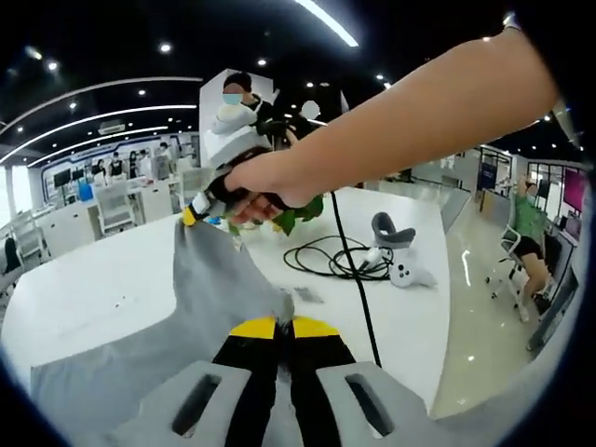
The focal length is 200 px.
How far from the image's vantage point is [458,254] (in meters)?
2.069

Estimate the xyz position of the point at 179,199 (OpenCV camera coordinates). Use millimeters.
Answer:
(-1533, -373, 2367)

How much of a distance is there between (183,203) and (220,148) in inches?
99.58

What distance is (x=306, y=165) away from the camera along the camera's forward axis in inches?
6.74

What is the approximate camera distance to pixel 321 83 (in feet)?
11.440

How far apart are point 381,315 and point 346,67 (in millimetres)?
4250

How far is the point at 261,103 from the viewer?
1.356 metres

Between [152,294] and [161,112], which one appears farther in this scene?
[161,112]

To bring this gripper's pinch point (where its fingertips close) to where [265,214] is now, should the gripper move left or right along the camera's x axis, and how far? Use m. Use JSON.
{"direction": "left", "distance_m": 0.033}

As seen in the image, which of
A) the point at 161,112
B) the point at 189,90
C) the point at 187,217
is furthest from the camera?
the point at 161,112

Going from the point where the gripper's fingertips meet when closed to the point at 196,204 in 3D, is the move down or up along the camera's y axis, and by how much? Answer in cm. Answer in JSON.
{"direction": "up", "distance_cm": 8.1}

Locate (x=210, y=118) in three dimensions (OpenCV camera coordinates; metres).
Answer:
(-1.442, -1.927, 2.928)

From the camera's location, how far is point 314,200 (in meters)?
0.536

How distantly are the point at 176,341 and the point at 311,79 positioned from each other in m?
4.640

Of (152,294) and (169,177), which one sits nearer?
(152,294)

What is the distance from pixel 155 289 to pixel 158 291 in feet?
0.044

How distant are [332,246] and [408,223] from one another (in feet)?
1.578

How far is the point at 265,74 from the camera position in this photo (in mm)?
3015

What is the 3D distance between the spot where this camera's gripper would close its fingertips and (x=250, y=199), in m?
0.177

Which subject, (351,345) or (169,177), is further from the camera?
(169,177)

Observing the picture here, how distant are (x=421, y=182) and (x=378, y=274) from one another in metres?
6.305

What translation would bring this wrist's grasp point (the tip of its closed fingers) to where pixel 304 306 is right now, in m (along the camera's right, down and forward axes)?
(0.027, 0.110, 0.253)

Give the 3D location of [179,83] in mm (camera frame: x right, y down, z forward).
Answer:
(-2453, -3128, 2915)

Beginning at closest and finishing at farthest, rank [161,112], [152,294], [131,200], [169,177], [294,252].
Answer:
[152,294], [294,252], [131,200], [169,177], [161,112]

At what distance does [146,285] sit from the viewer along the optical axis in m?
0.398

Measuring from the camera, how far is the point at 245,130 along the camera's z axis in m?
0.210

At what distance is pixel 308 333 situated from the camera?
0.287 feet
